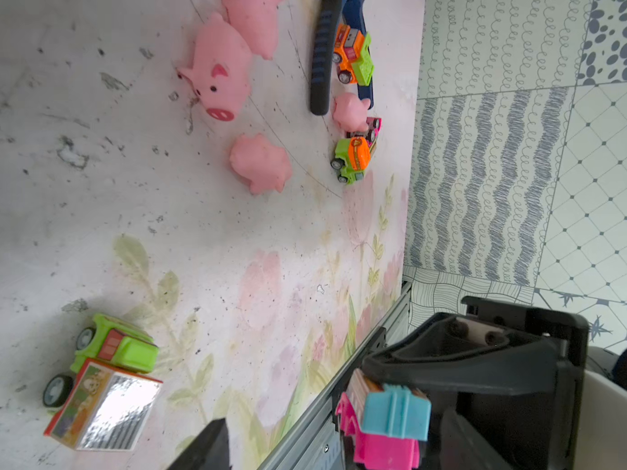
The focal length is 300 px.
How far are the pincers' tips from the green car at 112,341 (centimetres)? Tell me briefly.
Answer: The green car at 112,341 lies roughly 11.4 centimetres from the fingertips.
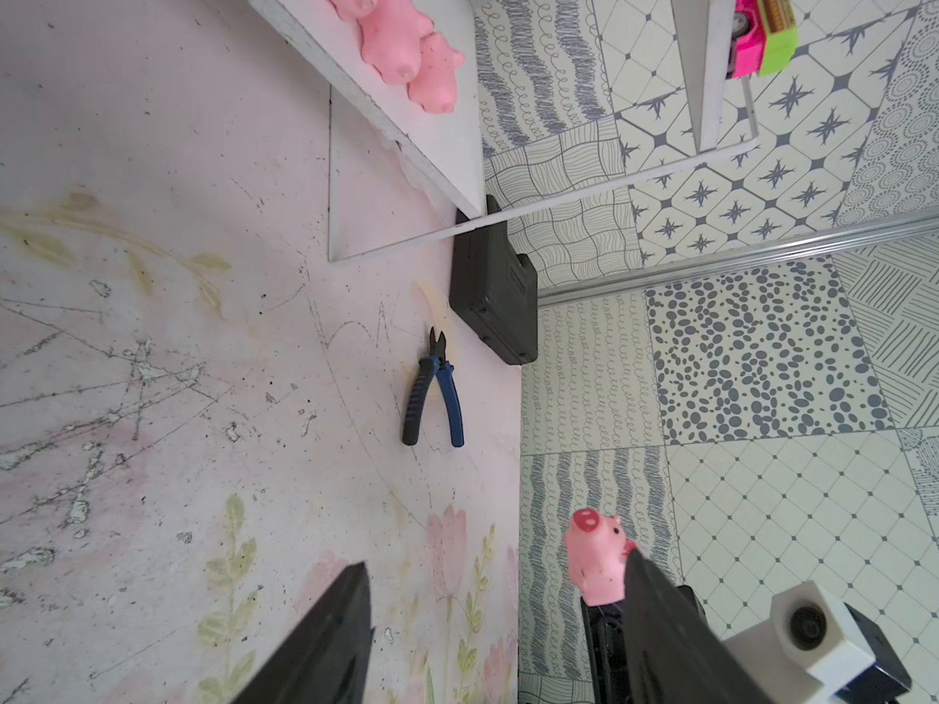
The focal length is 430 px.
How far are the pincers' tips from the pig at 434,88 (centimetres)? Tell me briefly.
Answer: The pig at 434,88 lies roughly 25.4 centimetres from the fingertips.
